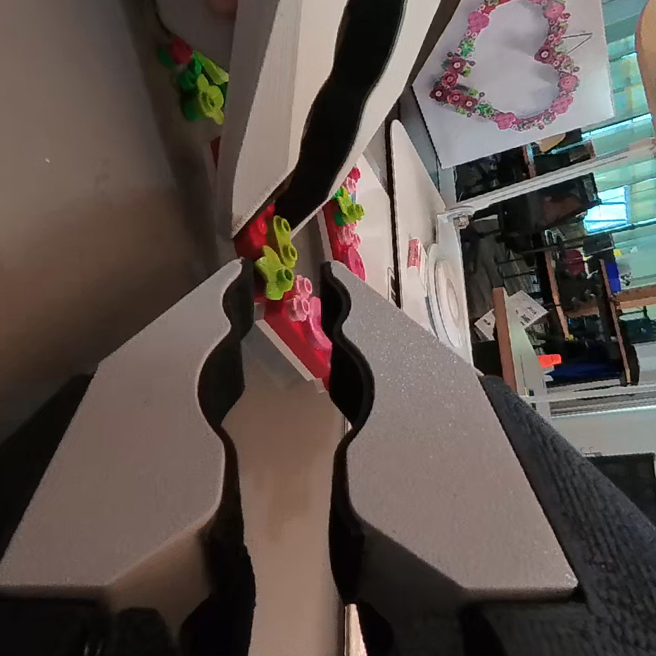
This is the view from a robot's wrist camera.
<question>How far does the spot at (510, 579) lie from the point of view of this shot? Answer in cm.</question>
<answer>around 6.7 centimeters</answer>
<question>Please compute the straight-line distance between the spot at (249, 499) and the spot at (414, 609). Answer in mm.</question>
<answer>around 99 millimeters</answer>
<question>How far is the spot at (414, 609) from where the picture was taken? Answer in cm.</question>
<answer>around 7.0 centimeters</answer>
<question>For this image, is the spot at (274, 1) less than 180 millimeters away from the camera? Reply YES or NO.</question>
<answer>YES</answer>
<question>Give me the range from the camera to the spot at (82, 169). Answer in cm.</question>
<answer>around 12.5 centimeters</answer>
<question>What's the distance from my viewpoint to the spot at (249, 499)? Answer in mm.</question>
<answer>around 162 millimeters</answer>
